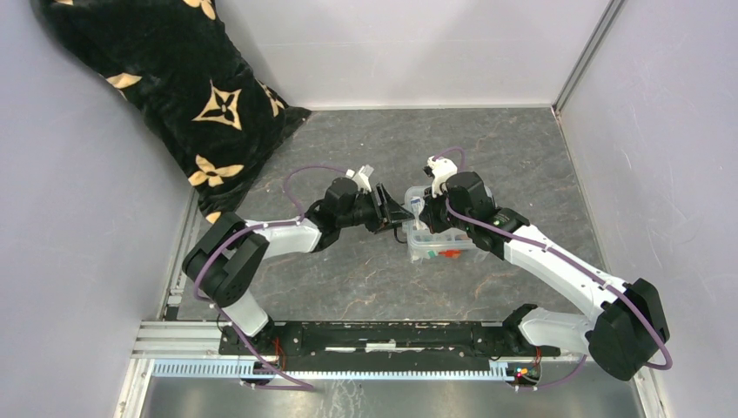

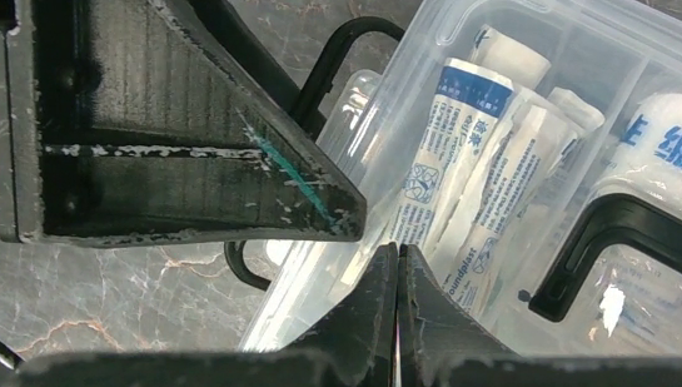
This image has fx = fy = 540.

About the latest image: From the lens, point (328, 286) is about 166 mm away.
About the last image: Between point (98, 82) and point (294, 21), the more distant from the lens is point (294, 21).
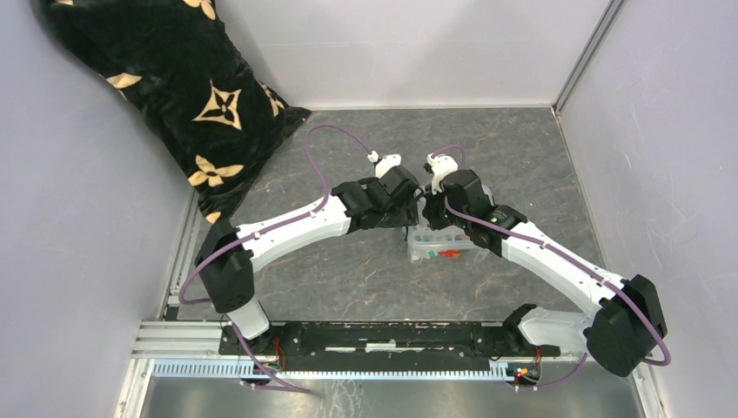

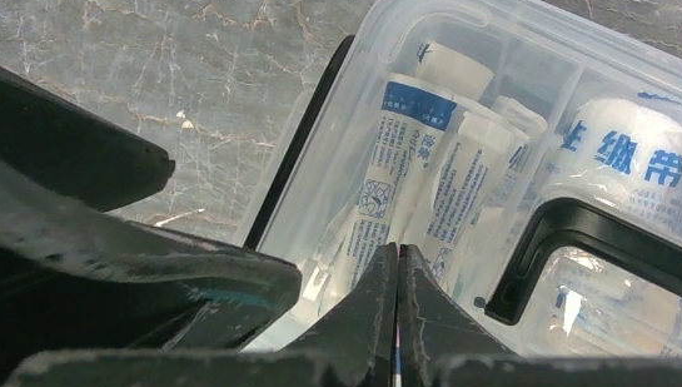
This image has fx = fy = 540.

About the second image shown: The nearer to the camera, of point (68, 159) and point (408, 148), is point (68, 159).
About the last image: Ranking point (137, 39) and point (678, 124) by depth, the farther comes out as point (137, 39).
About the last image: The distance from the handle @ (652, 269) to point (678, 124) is 40 mm.
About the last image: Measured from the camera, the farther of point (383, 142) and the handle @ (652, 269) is point (383, 142).
